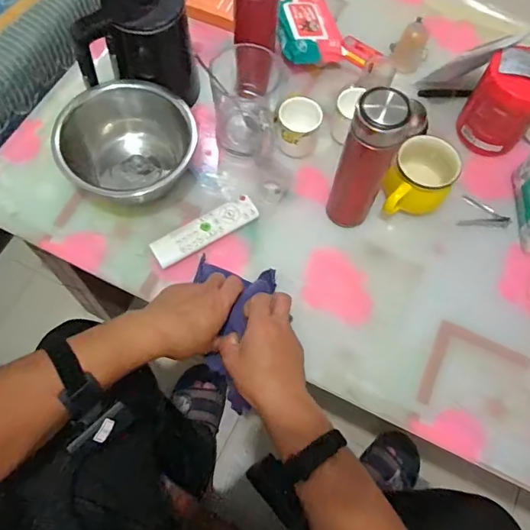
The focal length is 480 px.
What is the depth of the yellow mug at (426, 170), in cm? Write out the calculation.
Opposite edges: (421, 135), (421, 215)
Actual span ≈ 11.8 cm
Apparent span = 215 - 135 = 80 px
Distance = focal length * actual span / apparent span = 480 * 11.8 / 80 = 70.8 cm
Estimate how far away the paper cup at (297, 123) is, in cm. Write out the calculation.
Opposite edges: (299, 96), (299, 158)
Actual span ≈ 9.8 cm
Apparent span = 158 - 96 = 62 px
Distance = focal length * actual span / apparent span = 480 * 9.8 / 62 = 75.9 cm
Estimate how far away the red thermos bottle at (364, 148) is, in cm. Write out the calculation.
Opposite edges: (391, 87), (347, 227)
Actual span ≈ 19.1 cm
Apparent span = sqrt((391 - 347)^2 + (227 - 87)^2) = 147 px
Distance = focal length * actual span / apparent span = 480 * 19.1 / 147 = 62.4 cm
